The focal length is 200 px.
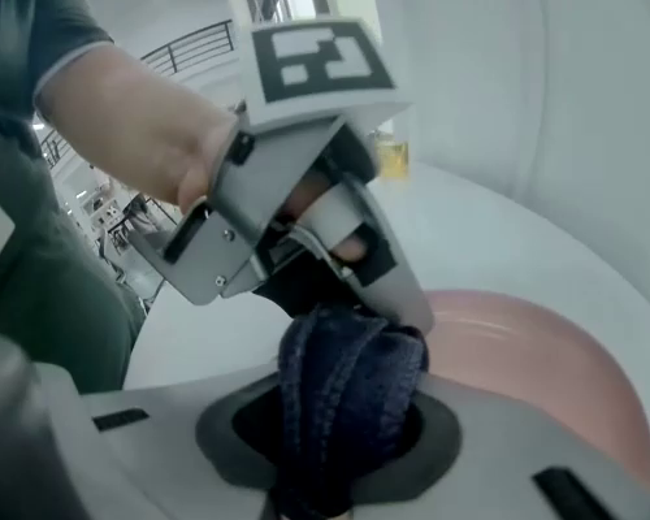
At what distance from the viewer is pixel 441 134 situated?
1.167 ft

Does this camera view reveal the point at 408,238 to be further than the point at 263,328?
Yes

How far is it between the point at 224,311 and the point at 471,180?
0.51 meters

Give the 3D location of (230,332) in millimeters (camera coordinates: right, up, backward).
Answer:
(-100, -76, -191)

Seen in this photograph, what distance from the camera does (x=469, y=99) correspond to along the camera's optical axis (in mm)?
253

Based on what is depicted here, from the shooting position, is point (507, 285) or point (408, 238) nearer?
point (507, 285)

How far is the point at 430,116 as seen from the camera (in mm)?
354

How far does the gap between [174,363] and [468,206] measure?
45.2 cm

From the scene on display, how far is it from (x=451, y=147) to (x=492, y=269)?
0.33 meters

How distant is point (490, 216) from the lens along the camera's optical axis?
23.0 cm

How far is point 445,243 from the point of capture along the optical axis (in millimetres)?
217

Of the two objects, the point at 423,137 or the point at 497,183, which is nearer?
the point at 497,183

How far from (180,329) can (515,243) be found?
0.43 metres

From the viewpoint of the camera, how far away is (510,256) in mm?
172

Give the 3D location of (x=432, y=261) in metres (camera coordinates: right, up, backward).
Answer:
(0.122, -0.002, -0.204)

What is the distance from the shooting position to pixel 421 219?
263 mm

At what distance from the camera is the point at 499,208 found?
23.6cm
